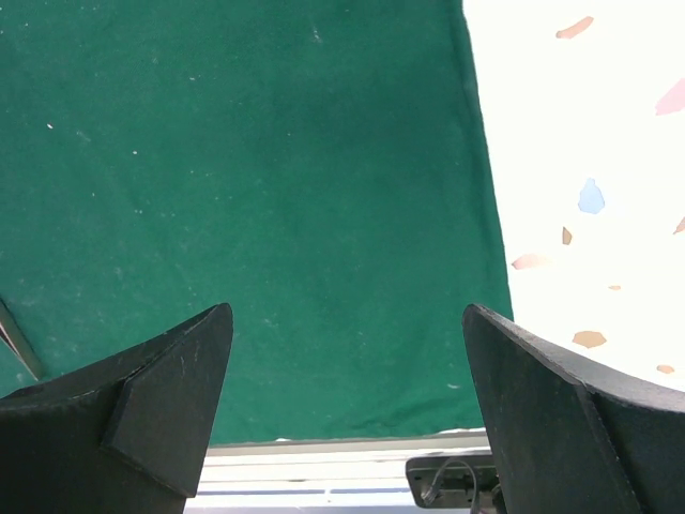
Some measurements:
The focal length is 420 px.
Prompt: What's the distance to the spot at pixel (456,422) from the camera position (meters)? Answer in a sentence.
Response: The spot at pixel (456,422) is at a depth of 0.301 m.

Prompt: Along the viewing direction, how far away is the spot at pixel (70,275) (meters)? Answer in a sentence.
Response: The range from the camera to the spot at pixel (70,275) is 0.261 m.

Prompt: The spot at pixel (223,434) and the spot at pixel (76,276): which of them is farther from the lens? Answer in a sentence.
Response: Between the spot at pixel (223,434) and the spot at pixel (76,276), the one lying at greater depth is the spot at pixel (223,434).

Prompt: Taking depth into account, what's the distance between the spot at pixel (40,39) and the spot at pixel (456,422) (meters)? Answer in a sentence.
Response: The segment joining the spot at pixel (40,39) and the spot at pixel (456,422) has a length of 0.323 m.

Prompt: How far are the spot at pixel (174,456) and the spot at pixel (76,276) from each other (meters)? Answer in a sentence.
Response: The actual distance between the spot at pixel (174,456) and the spot at pixel (76,276) is close to 0.209 m.

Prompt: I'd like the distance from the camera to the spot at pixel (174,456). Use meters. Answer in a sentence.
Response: Looking through the camera, the spot at pixel (174,456) is about 0.101 m away.

